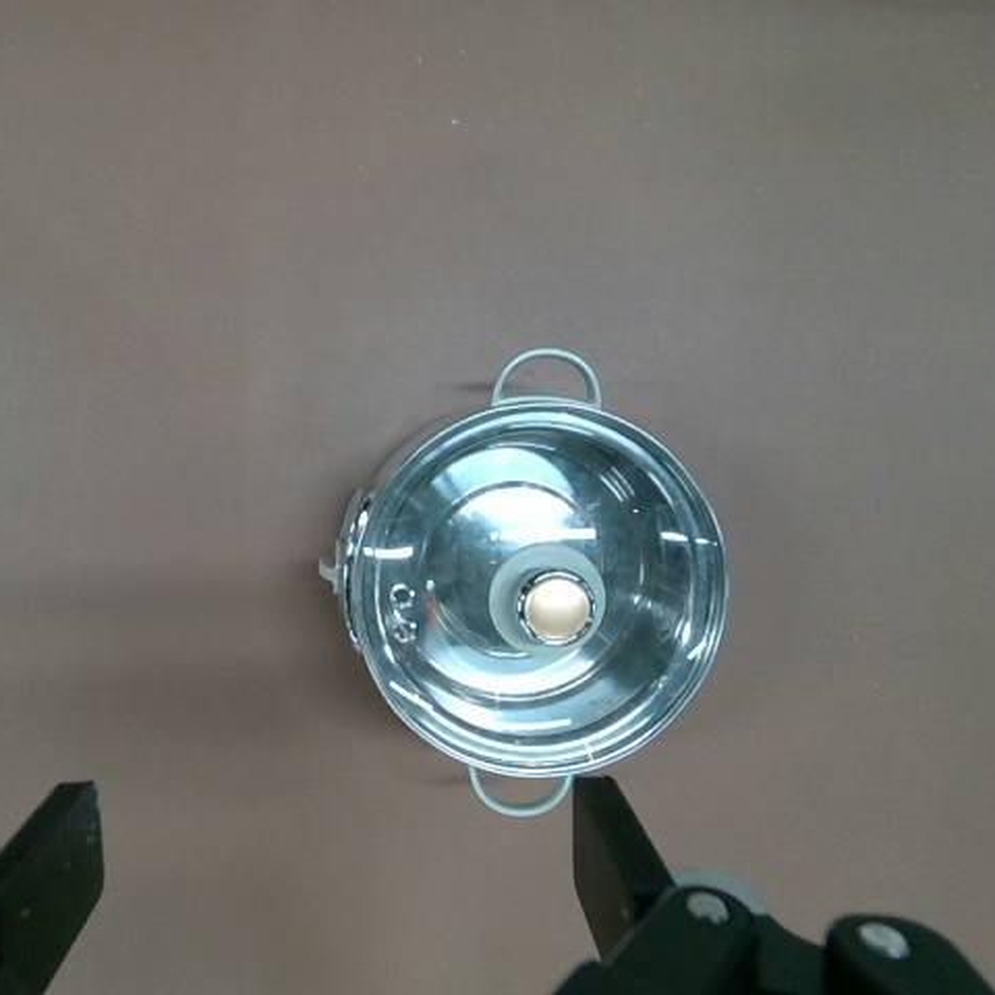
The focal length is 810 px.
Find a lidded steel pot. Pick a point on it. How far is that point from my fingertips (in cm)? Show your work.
Where the fingertips would meet: pixel (337, 792), depth: about 16.4 cm
Lidded steel pot: pixel (537, 606), depth: about 46.5 cm
Forward = object depth - fingertip depth = 46.5 - 16.4 = 30.1 cm
Right of the fingertips: about 9.6 cm
Down from the fingertips: about 0.1 cm
Total distance = sqrt(forward^2 + right^2 + down^2) = sqrt(30.1^2 + 9.6^2 + 0.1^2) = 31.6 cm
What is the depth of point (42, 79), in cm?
61.5
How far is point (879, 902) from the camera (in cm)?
65.8
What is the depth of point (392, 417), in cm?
63.2
